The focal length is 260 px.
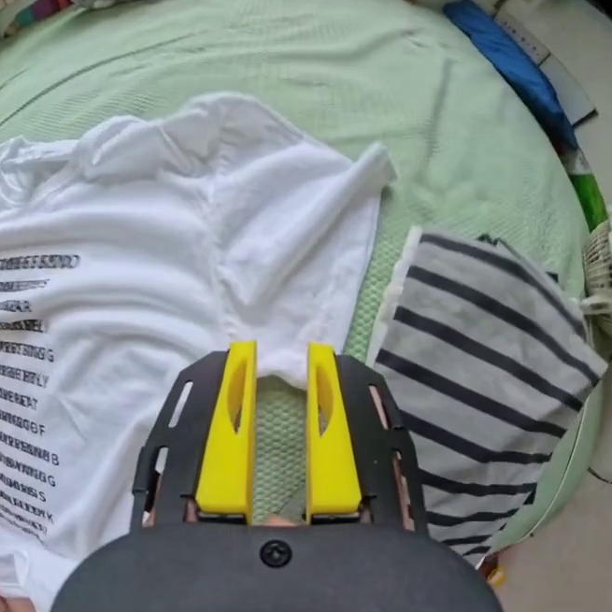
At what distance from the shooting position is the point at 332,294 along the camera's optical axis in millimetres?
205

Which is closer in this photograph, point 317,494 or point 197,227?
point 317,494

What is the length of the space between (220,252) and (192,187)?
71 millimetres

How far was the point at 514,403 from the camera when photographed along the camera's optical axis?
15.0 centimetres

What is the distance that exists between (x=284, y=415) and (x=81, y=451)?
18.2 cm

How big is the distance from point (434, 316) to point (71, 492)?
1.135ft

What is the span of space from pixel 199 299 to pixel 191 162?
134 mm

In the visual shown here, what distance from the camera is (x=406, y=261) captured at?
204mm

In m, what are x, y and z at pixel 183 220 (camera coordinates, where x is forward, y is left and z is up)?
(0.195, 0.098, 0.073)

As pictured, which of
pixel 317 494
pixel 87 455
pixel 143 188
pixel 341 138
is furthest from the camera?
pixel 341 138

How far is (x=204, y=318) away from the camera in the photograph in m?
0.18

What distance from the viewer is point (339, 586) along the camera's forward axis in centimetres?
3.0

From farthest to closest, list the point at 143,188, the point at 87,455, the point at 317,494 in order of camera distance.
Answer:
the point at 143,188
the point at 87,455
the point at 317,494

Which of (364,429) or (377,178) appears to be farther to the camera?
(377,178)

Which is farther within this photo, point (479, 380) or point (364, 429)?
point (479, 380)

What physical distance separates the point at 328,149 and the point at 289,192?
0.220 ft

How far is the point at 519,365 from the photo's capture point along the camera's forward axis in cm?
15.6

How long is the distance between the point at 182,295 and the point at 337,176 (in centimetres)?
17.0

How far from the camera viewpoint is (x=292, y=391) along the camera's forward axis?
19.0cm

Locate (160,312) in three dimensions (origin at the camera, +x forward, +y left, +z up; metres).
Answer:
(0.173, 0.107, -0.001)

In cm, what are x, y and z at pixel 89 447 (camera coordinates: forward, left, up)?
(14.5, 18.1, -10.9)

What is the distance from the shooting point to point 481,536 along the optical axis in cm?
16.4

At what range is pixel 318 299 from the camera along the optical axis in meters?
0.20
